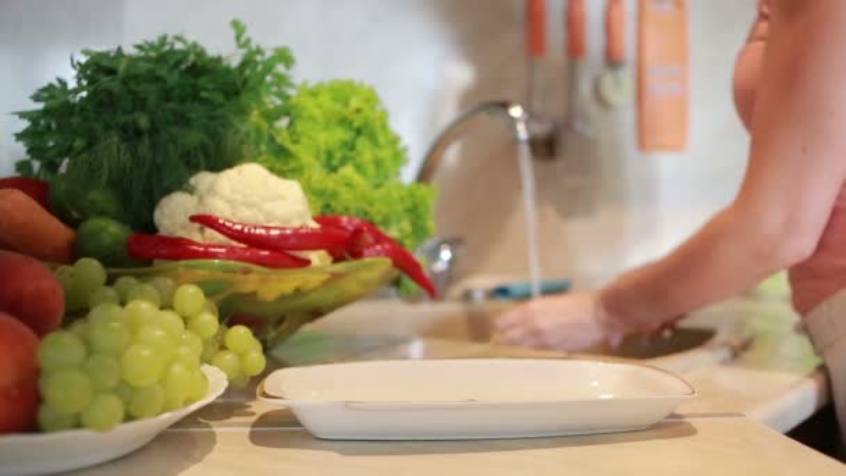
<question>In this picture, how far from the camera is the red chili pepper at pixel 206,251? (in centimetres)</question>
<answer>106.7 centimetres</answer>
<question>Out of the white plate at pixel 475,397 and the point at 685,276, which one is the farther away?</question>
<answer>The point at 685,276</answer>
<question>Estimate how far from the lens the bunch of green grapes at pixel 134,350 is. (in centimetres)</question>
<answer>85.4 centimetres</answer>
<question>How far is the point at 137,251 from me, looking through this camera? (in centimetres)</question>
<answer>106.7 centimetres</answer>
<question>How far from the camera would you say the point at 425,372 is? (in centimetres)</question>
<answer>104.8 centimetres</answer>
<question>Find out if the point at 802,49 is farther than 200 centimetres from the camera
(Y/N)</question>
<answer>N</answer>
